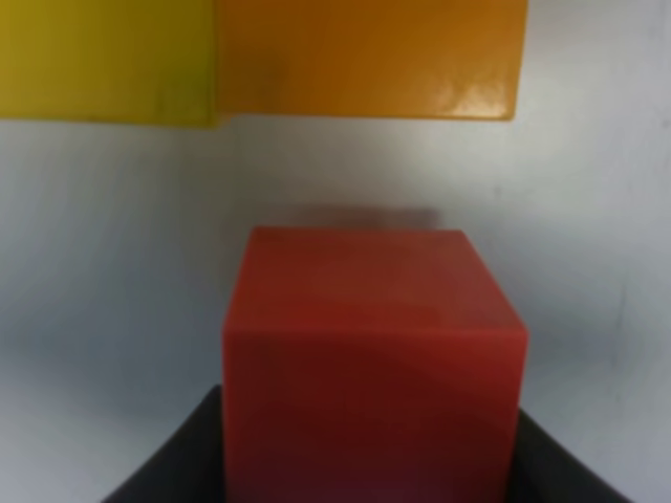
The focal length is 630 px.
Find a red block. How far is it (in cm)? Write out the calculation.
Location: (371, 346)
Endpoints: (223, 365), (523, 365)
Span in pixels = 523 - 223 = 300 px
Physical span ≈ 3.7 cm
Distance = focal length · physical span / span in pixels = 630 · 3.7 / 300 = 7.8 cm
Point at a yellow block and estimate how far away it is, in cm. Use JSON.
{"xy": [104, 57], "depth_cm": 8.1}
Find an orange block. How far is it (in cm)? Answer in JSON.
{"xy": [367, 57], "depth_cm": 7.9}
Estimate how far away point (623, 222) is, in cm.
12.4
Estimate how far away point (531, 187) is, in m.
0.123
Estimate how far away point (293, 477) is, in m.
0.084
